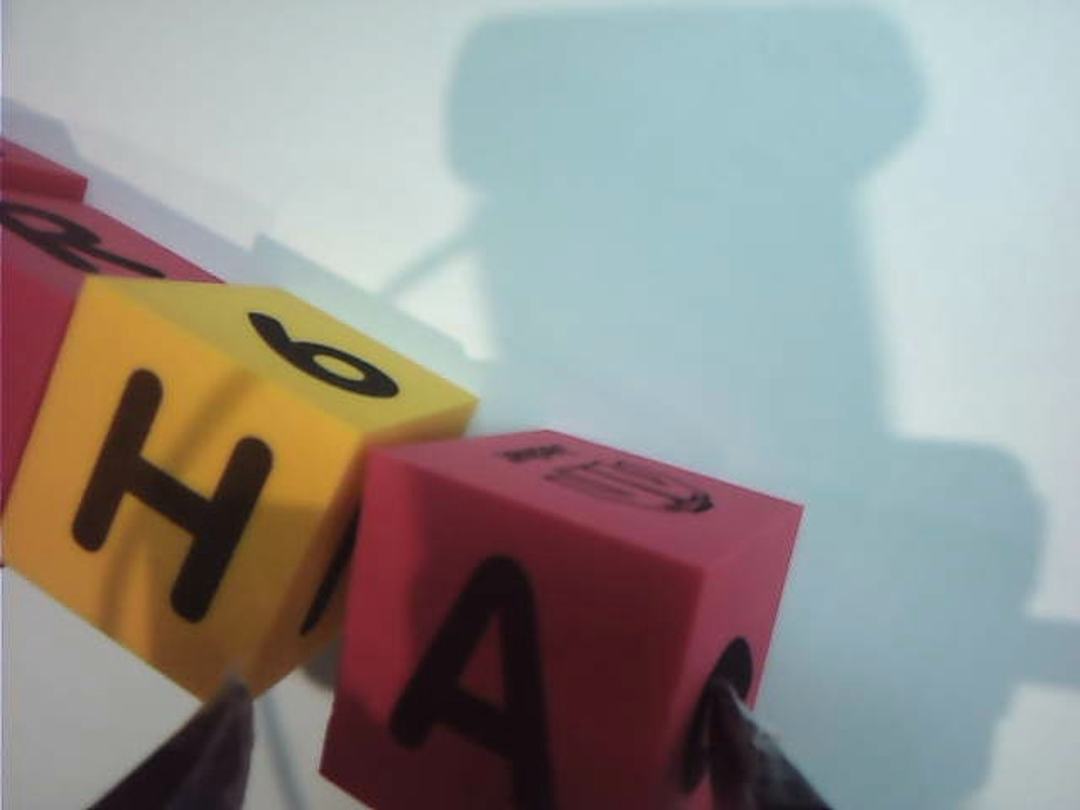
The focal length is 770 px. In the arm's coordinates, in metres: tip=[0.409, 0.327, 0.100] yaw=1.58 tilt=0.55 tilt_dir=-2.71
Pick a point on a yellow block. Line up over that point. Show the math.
Yellow block: at (188, 508)
Going straight down, the gripper lands at: (482, 695)
Error right in the image: about -0.050 m
Error up in the image: about 0.019 m
Image right, in the arm's axes = (cos(yaw), sin(yaw)) = (cos(1.58), sin(1.58)) = (-0.009, 1.000)
Image up, in the arm's axes = (-sin(yaw), cos(yaw)) = (-1.000, -0.009)
Move = error right * image right + error up * image up = -0.050 * (-0.009, 1.000) + 0.019 * (-1.000, -0.009) = (-0.019, -0.050) m
Target = tip + move = (0.409, 0.327) + (-0.019, -0.050) = (0.390, 0.277) m
Distance to move = sqrt((-0.019)^2 + (-0.050)^2) = 0.053 m
Lined up before moving (within 0.02 m)? 0.053 >= 0.02, so no
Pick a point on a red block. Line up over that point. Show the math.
Red block: at (540, 642)
Going straight down, the gripper lands at: (482, 695)
Error right in the image: about 0.007 m
Error up in the image: about 0.008 m
Image right, in the arm's axes = (cos(yaw), sin(yaw)) = (cos(1.58), sin(1.58)) = (-0.009, 1.000)
Image up, in the arm's axes = (-sin(yaw), cos(yaw)) = (-1.000, -0.009)
Move = error right * image right + error up * image up = 0.007 * (-0.009, 1.000) + 0.008 * (-1.000, -0.009) = (-0.008, 0.007) m
Target = tip + move = (0.409, 0.327) + (-0.008, 0.007) = (0.401, 0.334) m
Distance to move = sqrt((-0.008)^2 + 0.007^2) = 0.011 m
Lined up before moving (within 0.02 m)? 0.011 < 0.02, so yes
